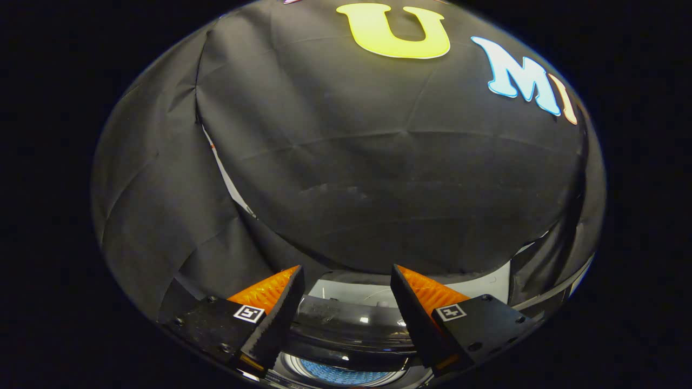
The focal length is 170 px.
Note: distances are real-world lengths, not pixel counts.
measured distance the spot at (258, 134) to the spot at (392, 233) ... 60 cm
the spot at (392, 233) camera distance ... 64 cm
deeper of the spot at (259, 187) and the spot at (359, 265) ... the spot at (359, 265)
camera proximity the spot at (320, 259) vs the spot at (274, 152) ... the spot at (274, 152)
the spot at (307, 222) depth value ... 61 cm
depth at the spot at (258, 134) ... 41 cm
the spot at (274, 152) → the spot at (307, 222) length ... 31 cm
